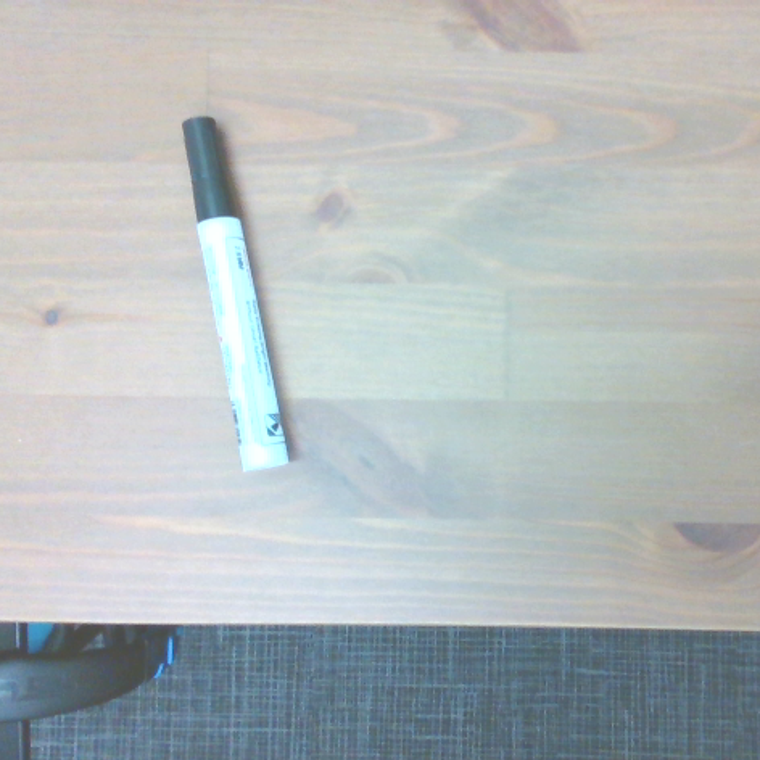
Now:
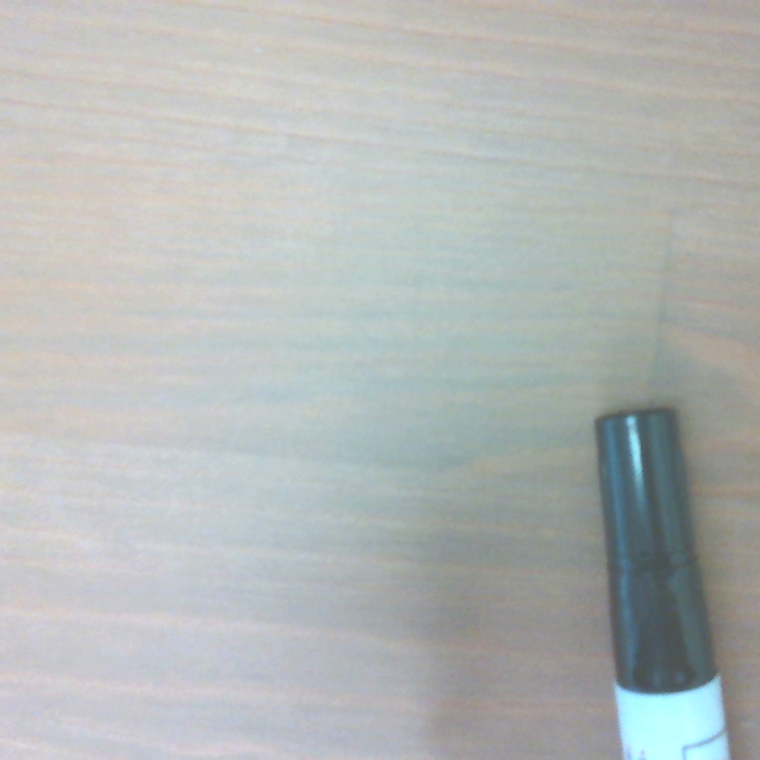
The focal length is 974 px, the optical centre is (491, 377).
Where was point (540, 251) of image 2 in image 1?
[156, 70]
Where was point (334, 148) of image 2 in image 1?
[69, 36]
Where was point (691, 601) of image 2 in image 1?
[215, 190]
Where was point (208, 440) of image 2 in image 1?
[23, 158]
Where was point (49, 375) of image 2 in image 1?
out of view
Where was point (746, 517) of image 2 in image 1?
[249, 170]
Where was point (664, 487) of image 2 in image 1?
[202, 148]
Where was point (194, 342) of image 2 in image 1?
[15, 118]
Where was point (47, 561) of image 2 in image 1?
out of view
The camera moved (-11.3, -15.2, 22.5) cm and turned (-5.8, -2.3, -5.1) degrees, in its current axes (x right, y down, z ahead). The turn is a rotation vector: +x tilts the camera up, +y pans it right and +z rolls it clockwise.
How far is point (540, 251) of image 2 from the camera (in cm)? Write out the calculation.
In image 1: (156, 70)
Lens distortion: small
Corrected for the turn = (156, 70) rotated by (5.8, 2.3, 5.1) degrees = (221, -66)
Shift in x = 221 − 540 = -319 px
Pixels from centre = 221 − 491 = -270 px
Depth = (focal length × move right − pixels from centre × move ahead) ÷ shift = (974 × (-11.3) − (-270) × 22.5) ÷ (-319) = (-11006.2 − (-6075)) ÷ (-319) = -4931.2 ÷ (-319) = 15.5 cm
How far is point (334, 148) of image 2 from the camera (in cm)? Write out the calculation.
In image 1: (69, 36)
Lens distortion: small
Corrected for the turn = (69, 36) rotated by (5.8, 2.3, 5.1) degrees = (134, -109)
Shift in y = -109 − 148 = -257 px
Pixels from centre = -109 − 377 = -486 px
Depth = (focal length × move down − pixels from centre × move ahead) ÷ shift = (974 × (-15.2) − (-486) × 22.5) ÷ (-257) = (-14804.8 − (-10935)) ÷ (-257) = -3869.8 ÷ (-257) = 15.1 cm
